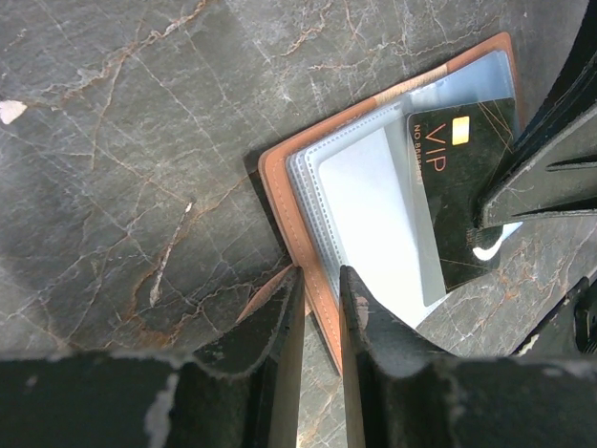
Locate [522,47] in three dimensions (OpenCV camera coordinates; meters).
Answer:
(0.122, -0.096, 0.215)

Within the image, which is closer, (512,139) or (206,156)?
(206,156)

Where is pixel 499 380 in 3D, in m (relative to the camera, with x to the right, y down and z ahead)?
(0.016, 0.012, 0.031)

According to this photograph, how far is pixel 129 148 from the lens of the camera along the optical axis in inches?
4.67

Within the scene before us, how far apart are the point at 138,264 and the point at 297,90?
0.254ft

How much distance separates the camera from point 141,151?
120mm

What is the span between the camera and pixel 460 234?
18.4 centimetres

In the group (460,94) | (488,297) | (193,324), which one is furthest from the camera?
(488,297)

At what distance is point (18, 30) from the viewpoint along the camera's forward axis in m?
0.10

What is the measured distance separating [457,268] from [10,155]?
0.17m

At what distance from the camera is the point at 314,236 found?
149 millimetres

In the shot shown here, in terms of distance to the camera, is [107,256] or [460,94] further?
[460,94]

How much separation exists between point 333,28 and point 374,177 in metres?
0.06

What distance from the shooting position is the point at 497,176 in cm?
18.3

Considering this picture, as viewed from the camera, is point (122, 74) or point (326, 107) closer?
point (122, 74)

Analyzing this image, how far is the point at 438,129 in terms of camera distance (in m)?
0.17

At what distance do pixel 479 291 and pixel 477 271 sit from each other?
0.04m

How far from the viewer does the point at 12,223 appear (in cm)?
10.7

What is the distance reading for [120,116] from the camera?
0.381 ft

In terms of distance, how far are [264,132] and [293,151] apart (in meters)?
0.01

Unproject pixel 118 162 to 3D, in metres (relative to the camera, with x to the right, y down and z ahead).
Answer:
(-0.049, -0.017, 0.118)

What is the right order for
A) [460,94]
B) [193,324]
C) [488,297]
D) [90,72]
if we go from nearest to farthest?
1. [90,72]
2. [193,324]
3. [460,94]
4. [488,297]

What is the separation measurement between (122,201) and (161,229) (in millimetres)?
14
